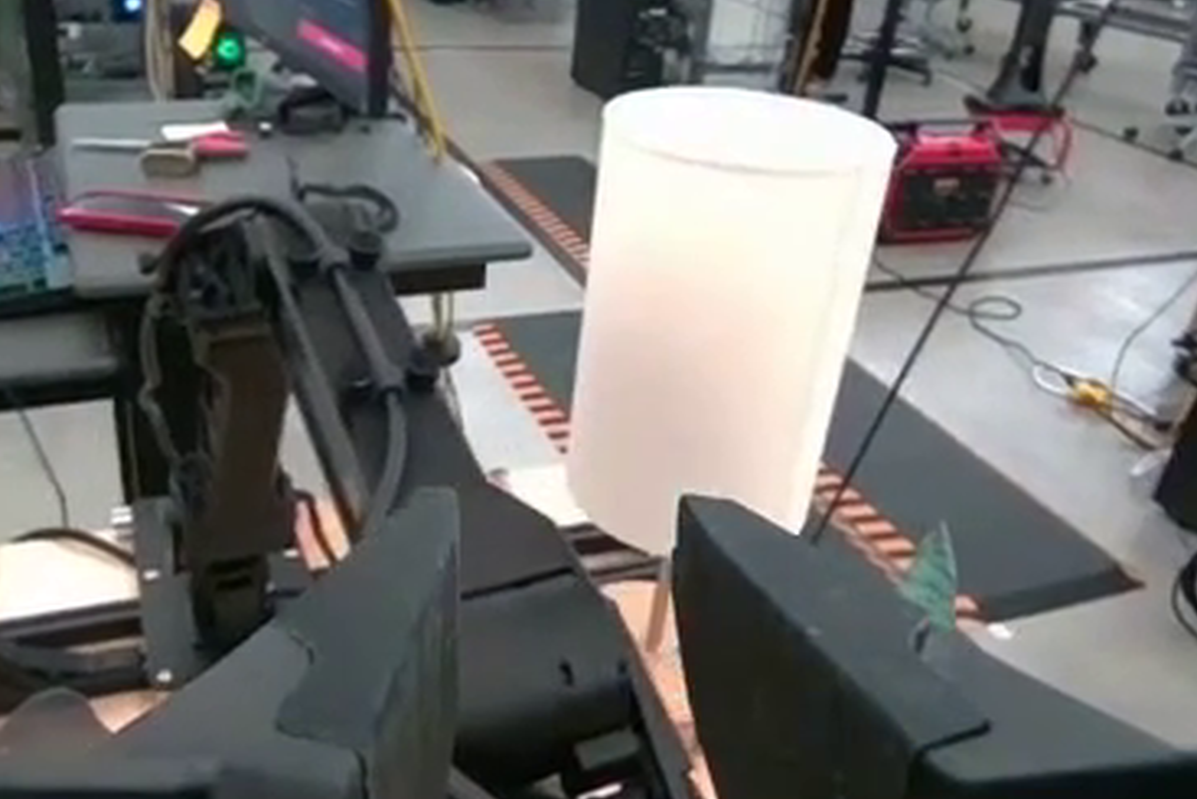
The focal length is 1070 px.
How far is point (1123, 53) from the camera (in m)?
5.80
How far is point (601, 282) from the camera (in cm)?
60.9
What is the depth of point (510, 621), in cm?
30.0
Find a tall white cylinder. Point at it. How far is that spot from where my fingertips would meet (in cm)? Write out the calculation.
Where the fingertips would meet: pixel (579, 529), depth ≈ 10.9 cm
Tall white cylinder: pixel (742, 171), depth ≈ 52.5 cm
Ahead = object depth − fingertip depth = 52.5 − 10.9 = 41.6 cm
Right of the fingertips ≈ 12.1 cm
Down from the fingertips ≈ -10.6 cm
Total distance = √(ahead² + right² + down²) = √(41.6² + 12.1² + (-10.6)²) = 44.6 cm
